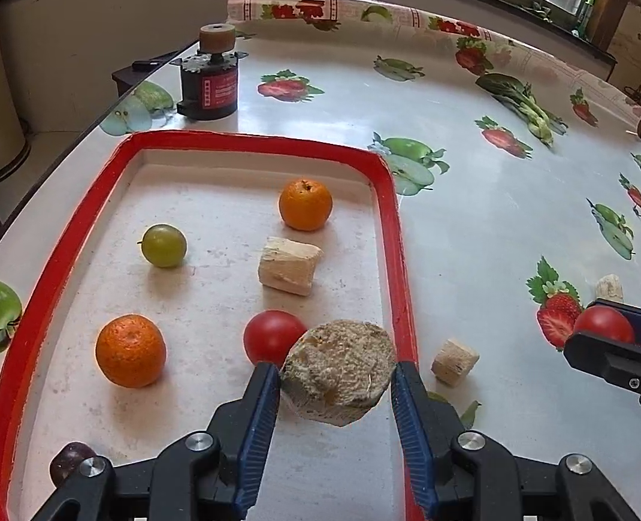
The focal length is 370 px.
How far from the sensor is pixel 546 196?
331 millimetres

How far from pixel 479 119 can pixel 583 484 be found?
0.460 meters

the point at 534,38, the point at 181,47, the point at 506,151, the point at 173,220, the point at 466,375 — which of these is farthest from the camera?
the point at 181,47

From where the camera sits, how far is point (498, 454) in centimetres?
6.8

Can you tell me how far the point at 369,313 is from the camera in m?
0.214

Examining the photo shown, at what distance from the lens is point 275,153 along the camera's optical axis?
27.5cm

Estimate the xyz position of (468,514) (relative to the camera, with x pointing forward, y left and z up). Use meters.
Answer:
(0.059, -0.030, -0.052)

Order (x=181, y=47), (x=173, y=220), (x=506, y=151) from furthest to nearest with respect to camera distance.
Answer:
(x=181, y=47) → (x=506, y=151) → (x=173, y=220)

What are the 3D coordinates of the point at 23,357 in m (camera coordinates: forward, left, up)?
(0.142, 0.156, -0.048)

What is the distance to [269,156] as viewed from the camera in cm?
27.6

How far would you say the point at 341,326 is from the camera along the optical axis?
118 millimetres

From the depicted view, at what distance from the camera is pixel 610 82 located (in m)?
1.044

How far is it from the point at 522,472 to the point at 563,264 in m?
0.266

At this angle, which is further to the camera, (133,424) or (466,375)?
(466,375)

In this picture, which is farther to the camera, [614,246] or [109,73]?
[109,73]

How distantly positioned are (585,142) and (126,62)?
163.9 cm

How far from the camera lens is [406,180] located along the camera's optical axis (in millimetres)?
306

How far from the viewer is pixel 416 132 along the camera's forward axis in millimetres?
361

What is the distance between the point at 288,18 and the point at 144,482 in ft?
1.807

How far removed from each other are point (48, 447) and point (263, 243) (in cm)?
18.0

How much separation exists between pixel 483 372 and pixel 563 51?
4.782ft

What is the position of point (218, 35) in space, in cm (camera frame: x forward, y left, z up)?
(27.4, 9.1, 19.9)
